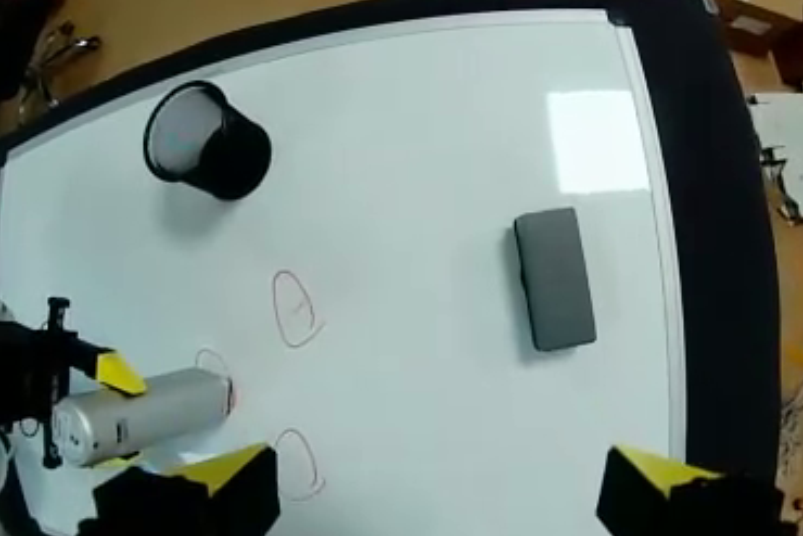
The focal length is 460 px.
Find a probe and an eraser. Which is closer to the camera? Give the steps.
Probe: pixel (142, 415), depth ≈ 27.3 cm
Eraser: pixel (556, 278), depth ≈ 34.9 cm
Compare the depths: 27.3 < 34.9
Closer to the camera: probe
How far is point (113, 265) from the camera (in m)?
0.428
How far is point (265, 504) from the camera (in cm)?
9.0
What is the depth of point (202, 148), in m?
0.405
